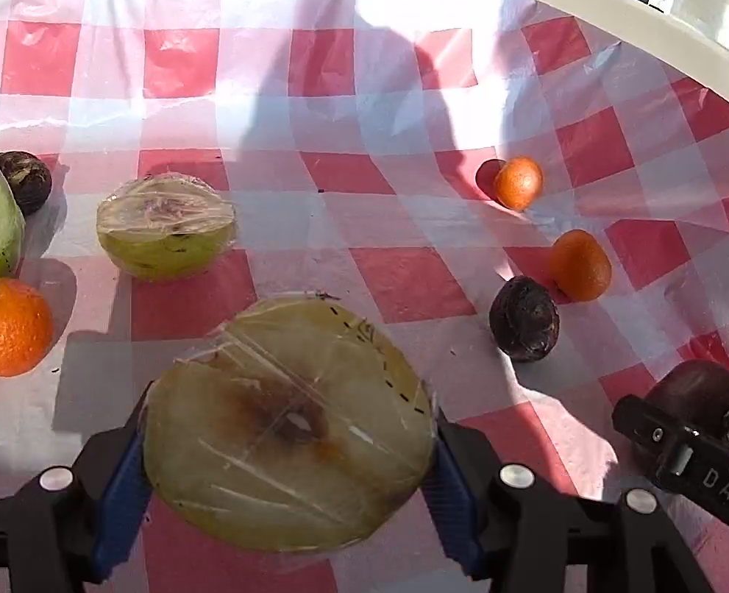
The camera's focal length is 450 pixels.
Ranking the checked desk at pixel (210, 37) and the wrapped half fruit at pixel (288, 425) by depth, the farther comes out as the checked desk.
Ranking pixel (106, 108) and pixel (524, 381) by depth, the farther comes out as pixel (106, 108).
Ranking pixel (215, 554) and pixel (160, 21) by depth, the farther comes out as pixel (160, 21).
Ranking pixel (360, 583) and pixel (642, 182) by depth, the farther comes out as pixel (642, 182).
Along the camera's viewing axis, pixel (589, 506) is 0.077 metres out.
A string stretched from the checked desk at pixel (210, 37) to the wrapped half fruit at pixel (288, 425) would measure 0.299 metres.
